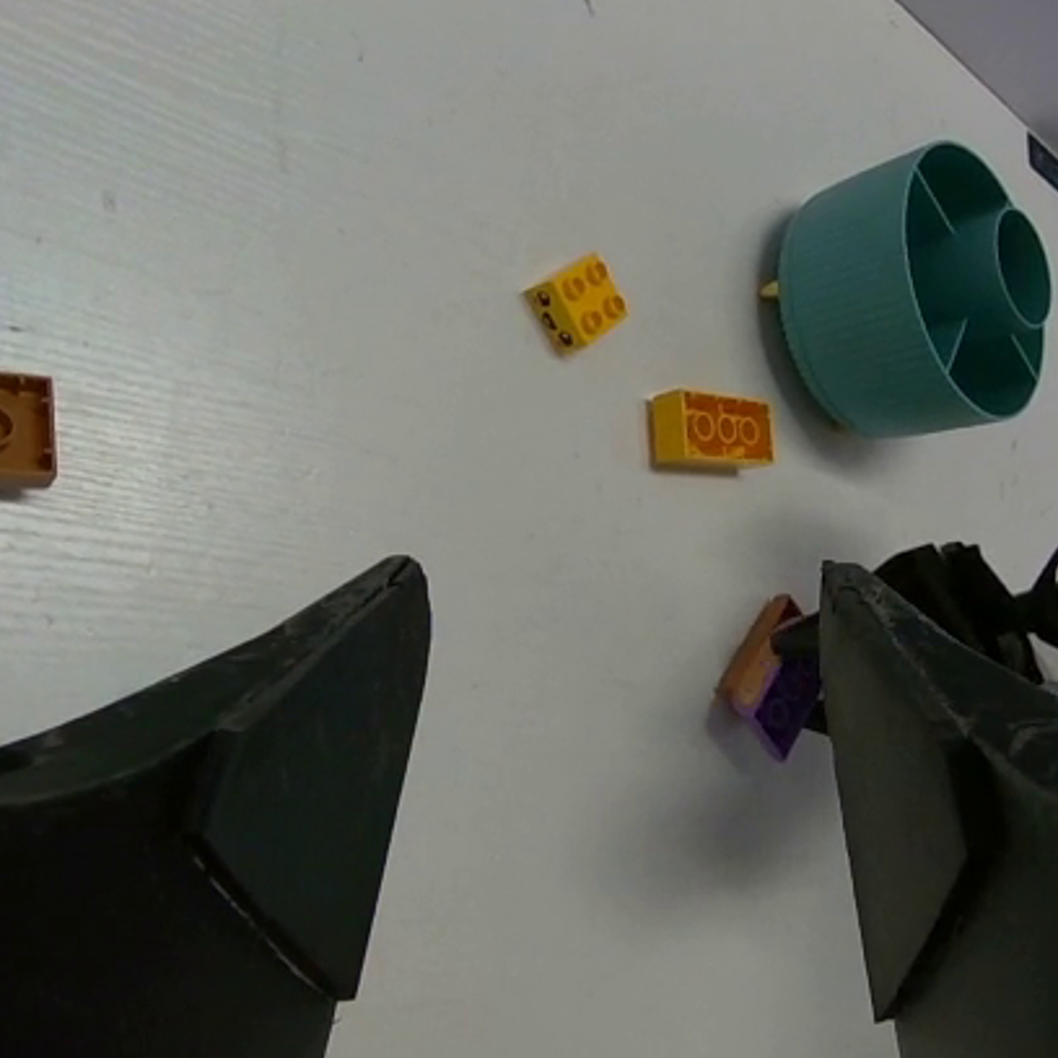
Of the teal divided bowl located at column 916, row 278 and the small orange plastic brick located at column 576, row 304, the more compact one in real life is the small orange plastic brick.
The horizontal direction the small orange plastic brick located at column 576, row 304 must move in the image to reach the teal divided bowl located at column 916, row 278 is right.
